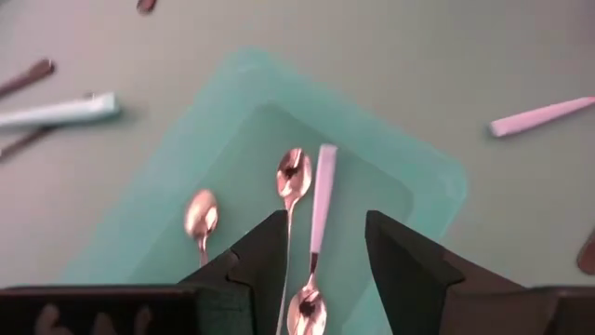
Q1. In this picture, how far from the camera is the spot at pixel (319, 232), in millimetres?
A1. 246 millimetres.

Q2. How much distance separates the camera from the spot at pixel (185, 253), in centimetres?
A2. 24.9 centimetres.

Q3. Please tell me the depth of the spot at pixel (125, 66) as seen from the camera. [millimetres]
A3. 293 millimetres.

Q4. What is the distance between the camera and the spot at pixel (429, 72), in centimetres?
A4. 27.9 centimetres.

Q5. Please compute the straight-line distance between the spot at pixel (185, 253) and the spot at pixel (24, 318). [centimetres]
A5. 22.8 centimetres.

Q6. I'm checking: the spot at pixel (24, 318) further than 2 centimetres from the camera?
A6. Yes.

